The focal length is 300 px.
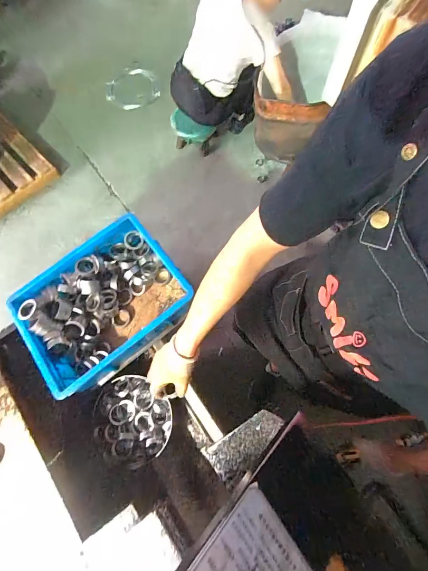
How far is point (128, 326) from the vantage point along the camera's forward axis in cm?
74.9

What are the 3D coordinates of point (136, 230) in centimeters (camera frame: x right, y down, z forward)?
(-18.3, -13.2, 71.1)

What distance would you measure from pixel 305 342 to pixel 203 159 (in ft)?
5.29

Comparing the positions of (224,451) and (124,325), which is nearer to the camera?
(224,451)

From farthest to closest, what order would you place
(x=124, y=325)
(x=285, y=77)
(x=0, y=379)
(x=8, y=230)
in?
(x=8, y=230), (x=285, y=77), (x=124, y=325), (x=0, y=379)

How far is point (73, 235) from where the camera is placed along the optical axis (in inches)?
72.68

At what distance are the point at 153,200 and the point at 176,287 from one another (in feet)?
3.47

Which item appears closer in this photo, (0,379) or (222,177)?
(0,379)

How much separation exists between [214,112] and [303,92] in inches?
18.98

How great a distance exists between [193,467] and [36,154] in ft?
5.95

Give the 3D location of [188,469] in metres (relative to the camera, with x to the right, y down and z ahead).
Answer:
(-0.060, 0.430, 0.727)

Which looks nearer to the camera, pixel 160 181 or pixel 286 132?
pixel 286 132

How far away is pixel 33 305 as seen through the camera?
667 mm

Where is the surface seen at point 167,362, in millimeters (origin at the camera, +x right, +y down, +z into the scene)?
(-90, 148, 595)

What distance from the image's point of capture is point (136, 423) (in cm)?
70.2

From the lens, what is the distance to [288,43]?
138.2 cm

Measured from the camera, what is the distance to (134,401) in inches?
28.21

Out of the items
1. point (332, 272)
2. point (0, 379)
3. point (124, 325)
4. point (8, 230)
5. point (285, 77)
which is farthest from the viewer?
point (8, 230)

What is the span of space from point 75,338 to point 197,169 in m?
1.42

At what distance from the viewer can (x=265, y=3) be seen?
120.0 centimetres

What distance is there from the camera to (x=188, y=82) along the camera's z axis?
1423 mm

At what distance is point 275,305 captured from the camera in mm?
679

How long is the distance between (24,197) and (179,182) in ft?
2.88
